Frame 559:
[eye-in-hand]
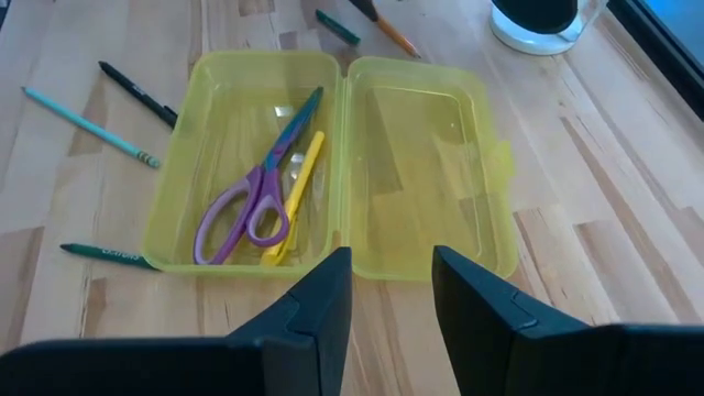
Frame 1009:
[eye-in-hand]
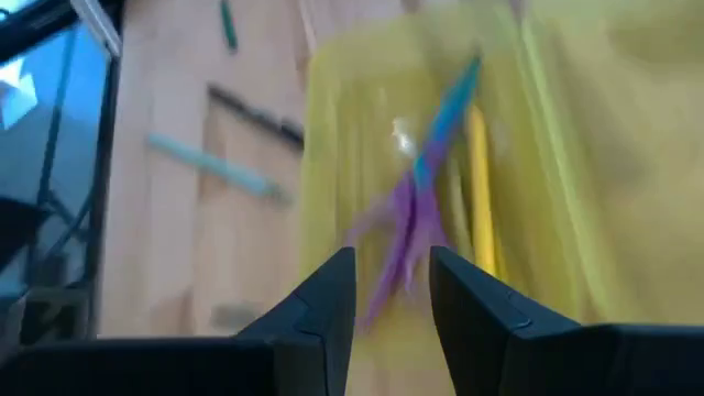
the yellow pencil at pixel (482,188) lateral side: right
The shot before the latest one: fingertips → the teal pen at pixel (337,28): 0.373 meters
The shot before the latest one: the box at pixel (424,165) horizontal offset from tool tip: right by 0.049 meters
